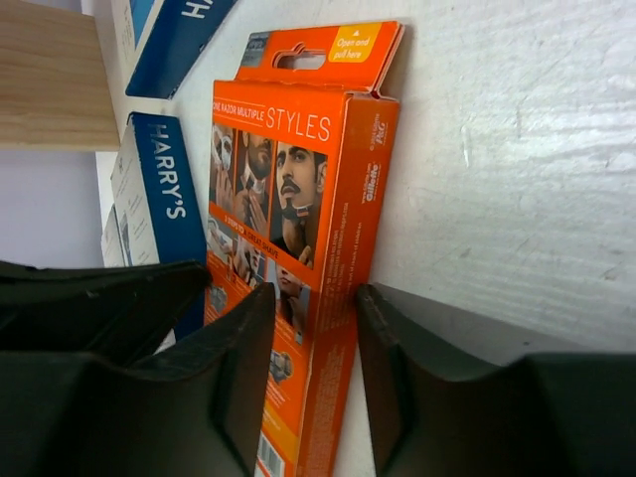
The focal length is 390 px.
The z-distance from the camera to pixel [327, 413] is 161 mm.
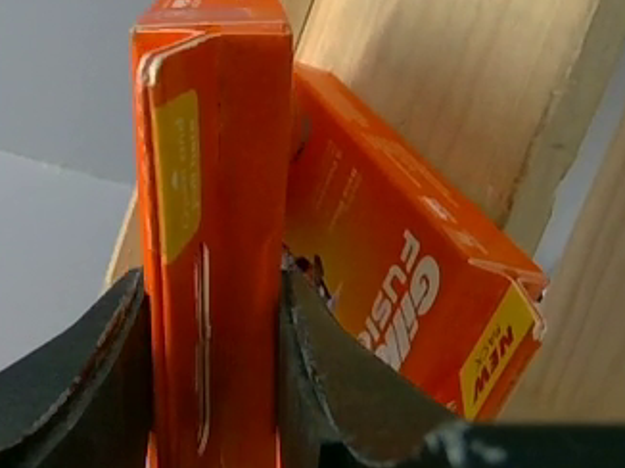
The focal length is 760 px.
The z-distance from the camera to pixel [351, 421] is 78 mm.
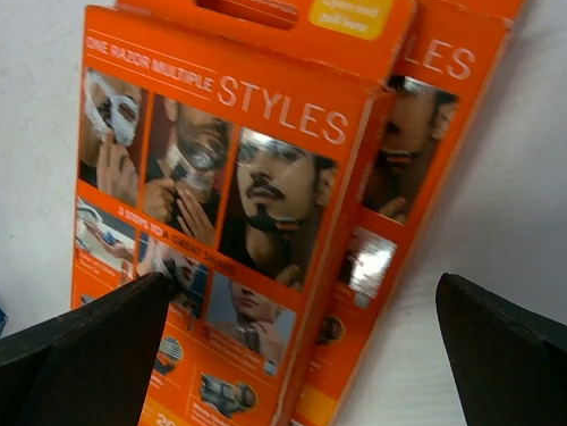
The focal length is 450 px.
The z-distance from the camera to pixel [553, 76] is 124 mm.
